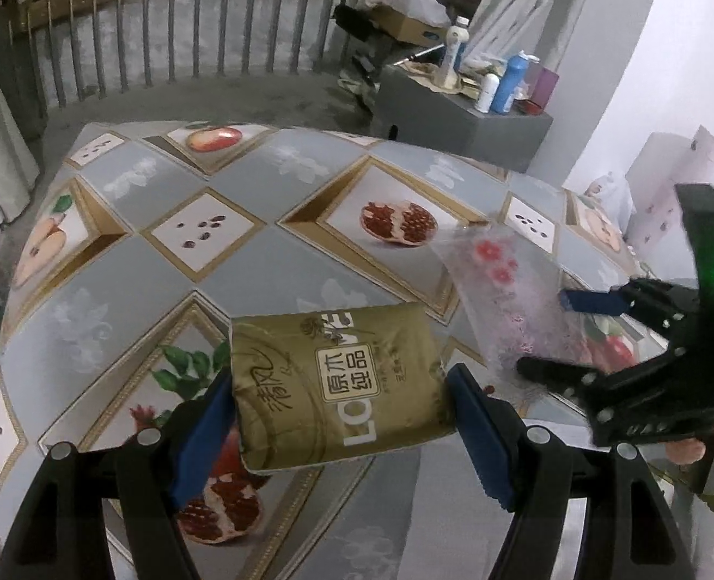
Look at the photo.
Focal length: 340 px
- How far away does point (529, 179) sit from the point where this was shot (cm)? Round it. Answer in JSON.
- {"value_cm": 35}
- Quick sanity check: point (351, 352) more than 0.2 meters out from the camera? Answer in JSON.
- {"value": false}
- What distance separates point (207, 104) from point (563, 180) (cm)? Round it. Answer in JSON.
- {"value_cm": 161}
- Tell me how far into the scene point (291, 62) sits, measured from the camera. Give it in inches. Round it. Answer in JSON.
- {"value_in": 66}
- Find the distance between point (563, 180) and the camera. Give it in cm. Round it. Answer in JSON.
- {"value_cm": 108}
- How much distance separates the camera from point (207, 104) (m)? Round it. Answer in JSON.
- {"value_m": 1.31}
